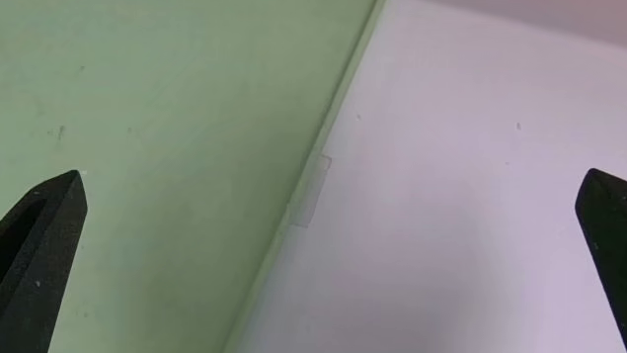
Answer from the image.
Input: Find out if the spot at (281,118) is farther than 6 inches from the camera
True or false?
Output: True.
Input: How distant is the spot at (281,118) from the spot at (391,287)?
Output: Best guess: 3.2 inches.
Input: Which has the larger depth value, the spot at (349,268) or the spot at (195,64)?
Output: The spot at (195,64), I'd say.
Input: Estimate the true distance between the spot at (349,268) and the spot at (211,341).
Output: I'd say 2.3 inches.
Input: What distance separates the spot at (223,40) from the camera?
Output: Roughly 11.1 inches.
